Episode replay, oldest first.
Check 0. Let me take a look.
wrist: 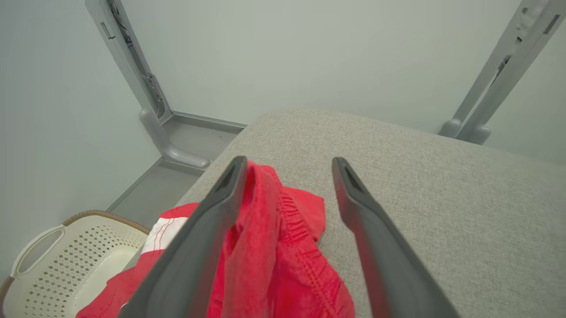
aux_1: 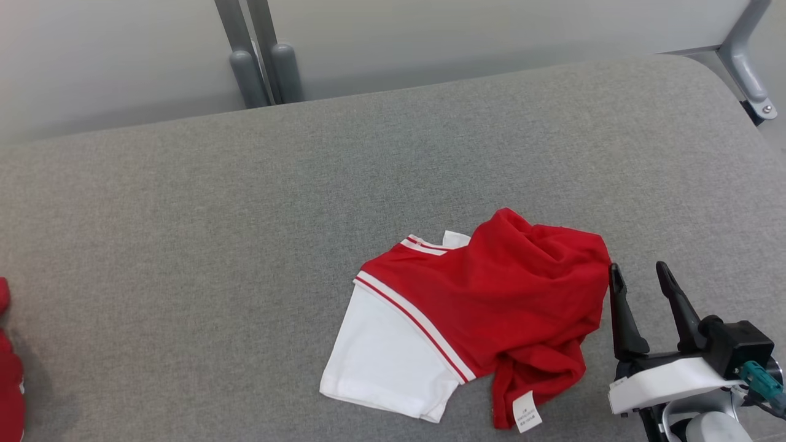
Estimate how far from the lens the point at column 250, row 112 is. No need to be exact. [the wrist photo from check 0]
77 cm
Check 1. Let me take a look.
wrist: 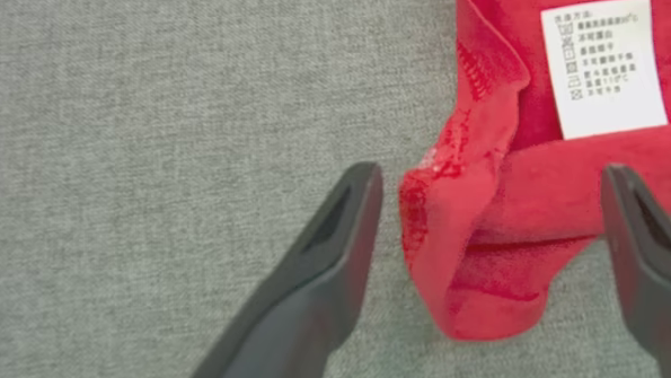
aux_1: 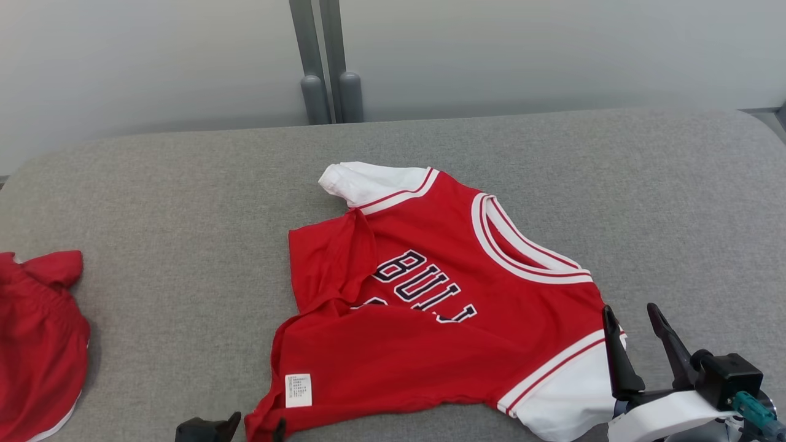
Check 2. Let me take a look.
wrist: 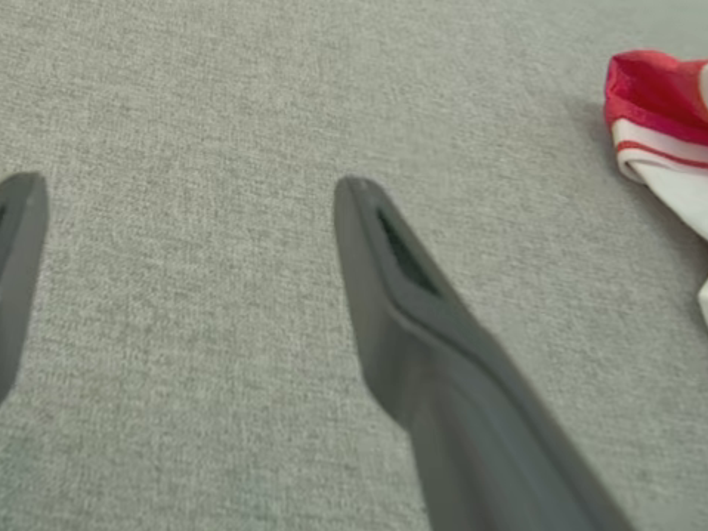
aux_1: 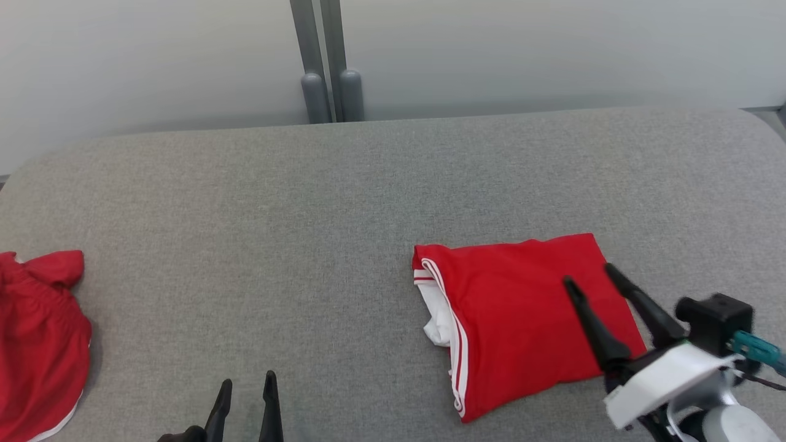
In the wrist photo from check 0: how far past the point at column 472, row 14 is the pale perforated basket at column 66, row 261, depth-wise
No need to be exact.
7 cm
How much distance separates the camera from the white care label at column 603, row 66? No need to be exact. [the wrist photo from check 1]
12 cm
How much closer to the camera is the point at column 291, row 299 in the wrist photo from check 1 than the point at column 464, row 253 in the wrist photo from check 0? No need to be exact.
11 cm
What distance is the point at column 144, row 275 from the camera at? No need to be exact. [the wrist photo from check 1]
15 cm
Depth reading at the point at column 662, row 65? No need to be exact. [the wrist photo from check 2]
27 cm
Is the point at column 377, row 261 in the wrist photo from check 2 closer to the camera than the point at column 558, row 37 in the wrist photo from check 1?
Yes
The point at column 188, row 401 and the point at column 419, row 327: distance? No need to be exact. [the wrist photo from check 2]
9 cm
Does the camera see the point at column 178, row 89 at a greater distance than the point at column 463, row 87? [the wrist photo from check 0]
Yes
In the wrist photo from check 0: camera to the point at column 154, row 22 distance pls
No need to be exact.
64 cm
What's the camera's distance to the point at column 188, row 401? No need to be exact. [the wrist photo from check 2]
16 cm
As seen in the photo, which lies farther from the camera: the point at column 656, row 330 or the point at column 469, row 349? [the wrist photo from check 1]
The point at column 469, row 349
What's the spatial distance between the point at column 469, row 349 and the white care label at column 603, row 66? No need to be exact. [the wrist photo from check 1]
8 cm
